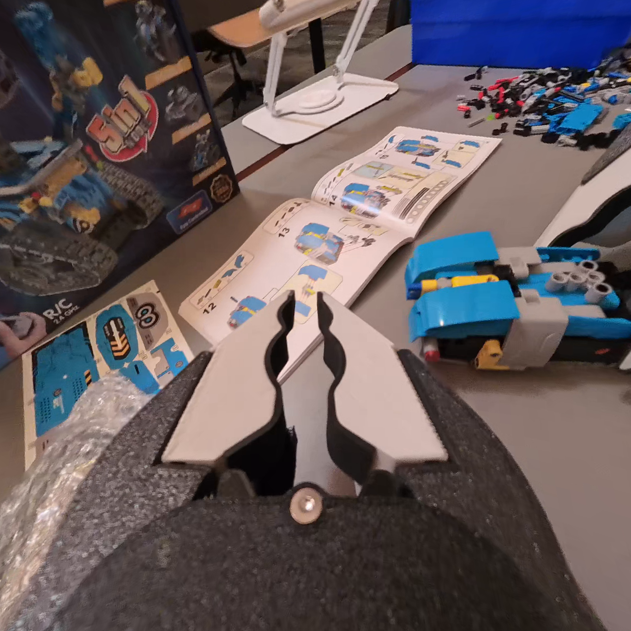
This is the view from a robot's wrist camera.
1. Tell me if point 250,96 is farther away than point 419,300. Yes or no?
Yes
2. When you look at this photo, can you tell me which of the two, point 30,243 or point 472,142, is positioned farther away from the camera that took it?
The more distant is point 472,142.
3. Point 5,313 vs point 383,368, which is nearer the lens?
Point 383,368 is nearer.
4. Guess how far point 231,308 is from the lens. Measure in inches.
Maybe 9.5 in.
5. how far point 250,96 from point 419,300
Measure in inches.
I'd say 112.0 in.
